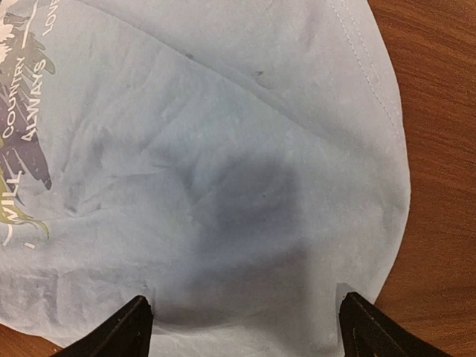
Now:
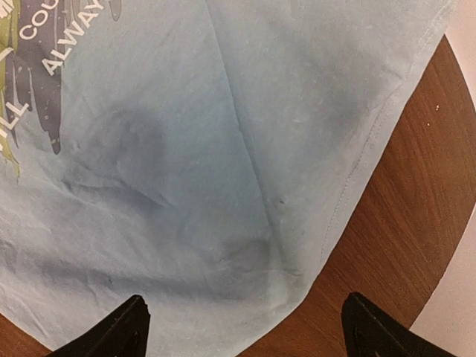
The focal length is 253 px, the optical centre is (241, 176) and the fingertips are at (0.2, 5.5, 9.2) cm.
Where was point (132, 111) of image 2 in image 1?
[94, 115]
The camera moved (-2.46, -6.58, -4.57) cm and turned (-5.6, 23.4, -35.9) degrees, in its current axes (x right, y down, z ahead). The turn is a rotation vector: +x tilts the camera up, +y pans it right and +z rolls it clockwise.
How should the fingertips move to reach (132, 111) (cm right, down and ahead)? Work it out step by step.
Match in image 1: (94, 115)
Lens distortion: too large to triangulate
Depth by eye ≈ 12.6 cm
Right of the camera ≈ -6.0 cm
Down from the camera ≈ -3.5 cm
From the fingertips = (right, down, depth) - fingertips = (-6.0, -3.5, 12.6) - (0.2, 5.5, 9.2) = (-6.2, -9.0, 3.4) cm
Between the fingers? no
